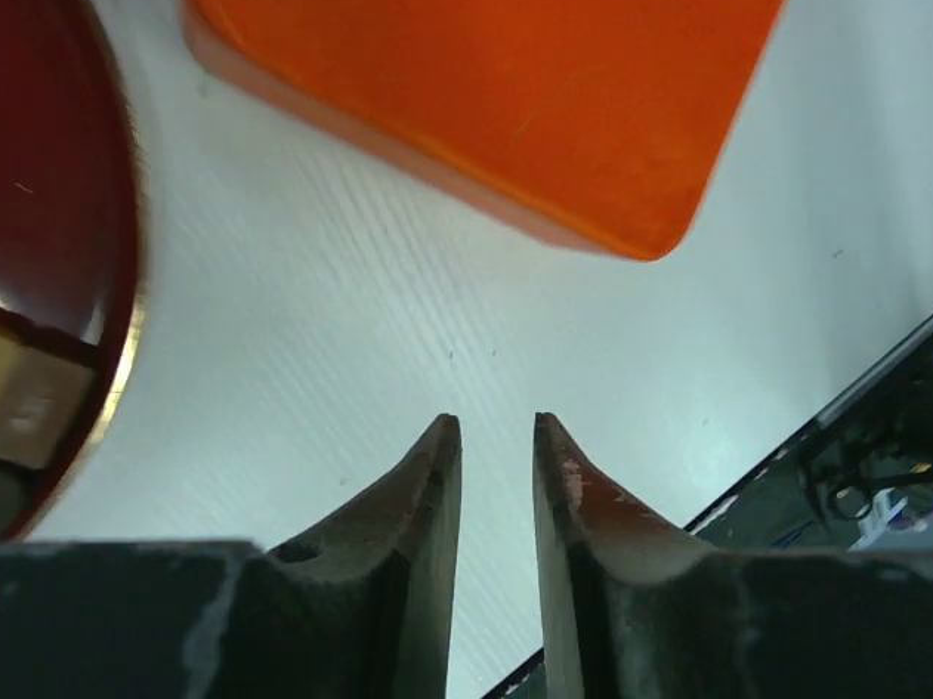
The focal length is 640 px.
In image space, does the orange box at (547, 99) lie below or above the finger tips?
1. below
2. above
2. above
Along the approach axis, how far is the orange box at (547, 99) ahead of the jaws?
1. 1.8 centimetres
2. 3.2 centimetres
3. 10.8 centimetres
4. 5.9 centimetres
3. 10.8 centimetres
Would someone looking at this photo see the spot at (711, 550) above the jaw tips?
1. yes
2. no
2. no
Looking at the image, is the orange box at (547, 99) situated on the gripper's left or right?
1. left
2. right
2. right
